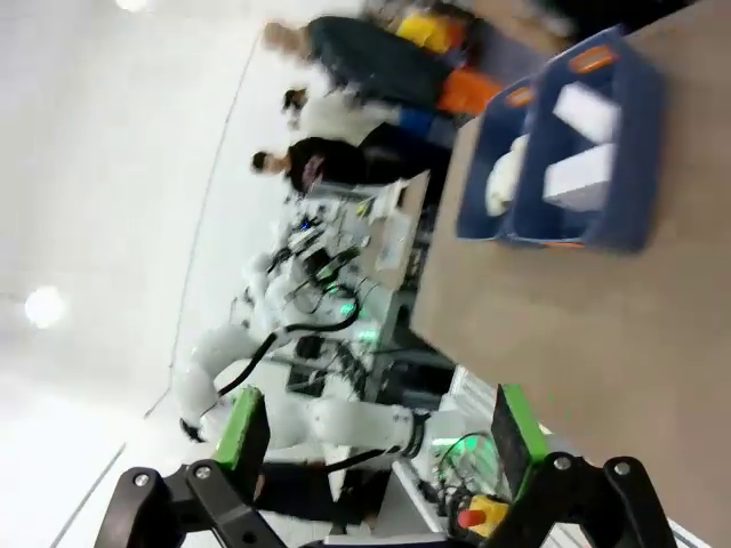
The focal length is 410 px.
Q: From where this photo was taken, how far away is the point at [99, 490], in metres? A rough figure will do.
A: 2.5
Q: Tell me the distance from the viewpoint to the point at [444, 66]. [metres] A rough figure will do.
A: 2.1
Q: Kindly provide the distance between the point at [99, 490] and the point at [444, 66]. [metres] A rough figure will do.
A: 3.8
Q: Would the point at [641, 296] be farther from the viewpoint than the point at [258, 185]?
A: No
Q: how about the point at [462, 94], is it farther than 2.9m from the camera
A: No
